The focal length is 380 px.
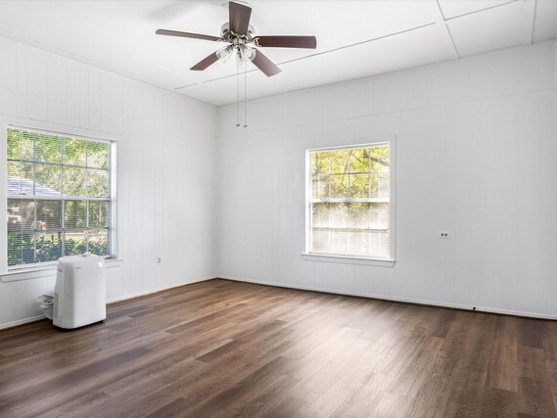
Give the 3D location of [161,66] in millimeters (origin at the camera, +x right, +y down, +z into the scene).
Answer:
(-1499, -1825, 4827)

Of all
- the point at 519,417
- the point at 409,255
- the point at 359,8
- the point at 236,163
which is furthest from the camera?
the point at 236,163

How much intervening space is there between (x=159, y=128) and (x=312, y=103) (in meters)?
2.35

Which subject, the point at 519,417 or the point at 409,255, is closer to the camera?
the point at 519,417

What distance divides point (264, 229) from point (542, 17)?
14.3 ft

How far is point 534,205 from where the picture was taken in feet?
13.6

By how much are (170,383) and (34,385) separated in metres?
0.96

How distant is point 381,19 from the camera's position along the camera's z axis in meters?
3.63

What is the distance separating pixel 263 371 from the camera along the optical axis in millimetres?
2889

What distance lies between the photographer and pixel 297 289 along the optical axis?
19.1 feet

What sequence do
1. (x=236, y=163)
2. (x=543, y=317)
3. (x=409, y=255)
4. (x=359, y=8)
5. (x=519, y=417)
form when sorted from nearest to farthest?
1. (x=519, y=417)
2. (x=359, y=8)
3. (x=543, y=317)
4. (x=409, y=255)
5. (x=236, y=163)

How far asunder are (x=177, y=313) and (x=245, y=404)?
2.29m

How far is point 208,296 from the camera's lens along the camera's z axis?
535 cm

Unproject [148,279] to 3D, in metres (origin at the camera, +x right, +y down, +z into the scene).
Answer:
(-1.90, 1.03, 5.52)

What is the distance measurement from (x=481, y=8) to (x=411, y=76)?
1448 millimetres

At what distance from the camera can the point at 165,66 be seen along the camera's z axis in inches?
190

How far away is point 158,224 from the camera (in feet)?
18.7

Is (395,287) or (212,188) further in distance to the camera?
(212,188)

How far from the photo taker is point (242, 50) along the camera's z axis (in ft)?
12.0

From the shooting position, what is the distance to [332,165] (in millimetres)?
5608

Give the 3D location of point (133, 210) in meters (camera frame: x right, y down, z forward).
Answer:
(-2.04, 0.03, 5.34)

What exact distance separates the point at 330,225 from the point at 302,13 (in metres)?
3.02

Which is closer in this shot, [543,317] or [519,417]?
[519,417]
